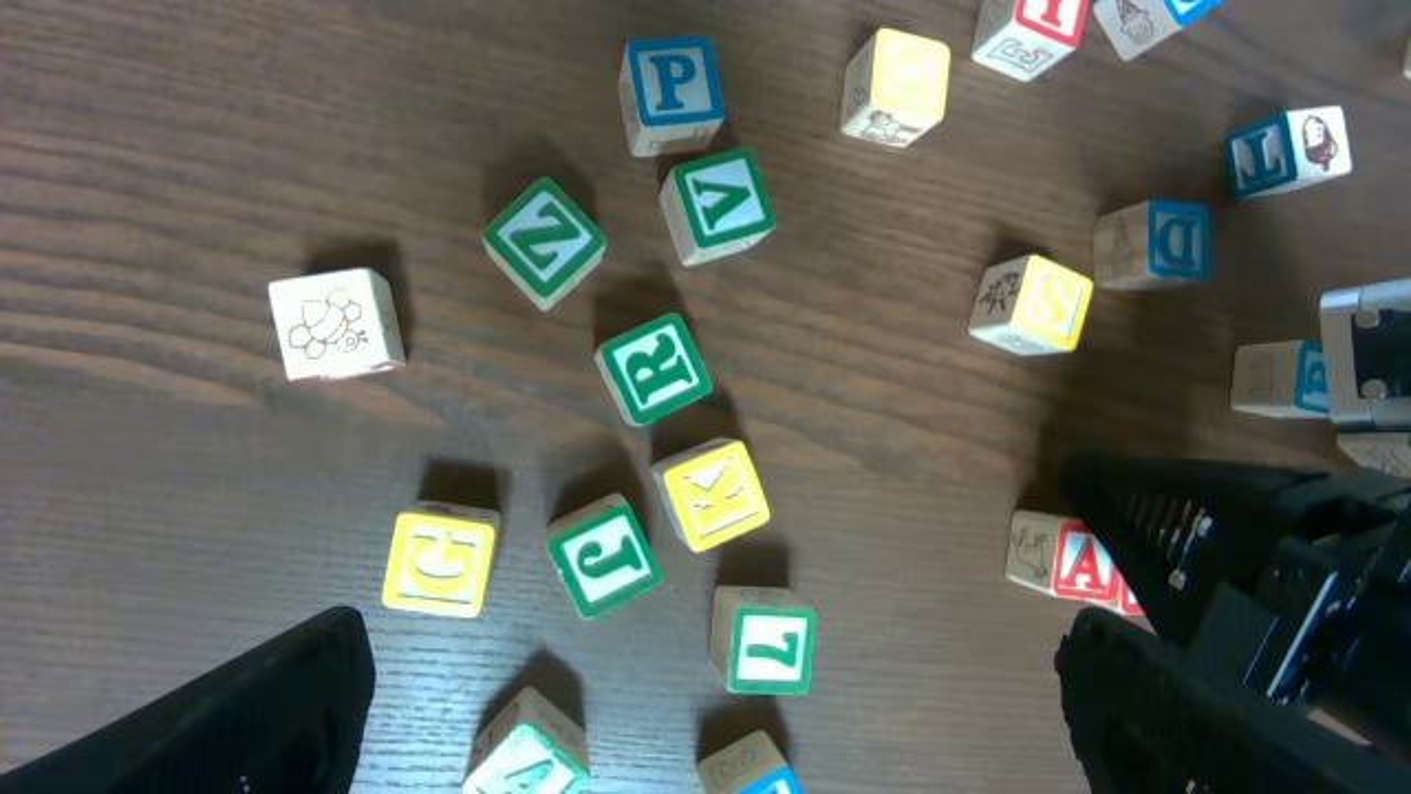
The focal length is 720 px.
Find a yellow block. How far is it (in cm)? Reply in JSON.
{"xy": [442, 561], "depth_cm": 22.4}
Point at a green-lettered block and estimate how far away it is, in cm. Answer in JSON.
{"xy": [768, 647], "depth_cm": 24.7}
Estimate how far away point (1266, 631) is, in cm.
18.6
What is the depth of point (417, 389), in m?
0.25
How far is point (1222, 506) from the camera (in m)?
0.22
